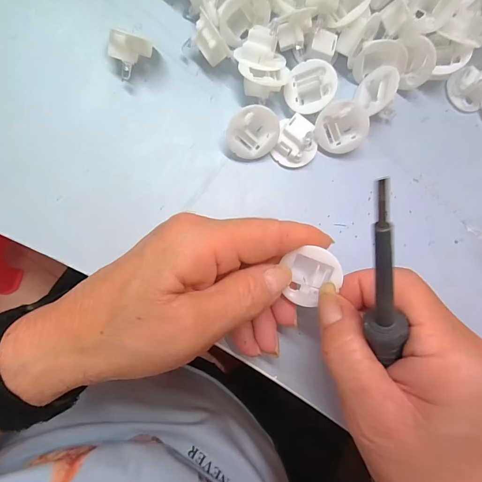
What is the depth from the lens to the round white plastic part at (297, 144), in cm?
21.1
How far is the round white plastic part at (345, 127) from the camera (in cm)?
21.6
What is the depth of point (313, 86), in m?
0.204
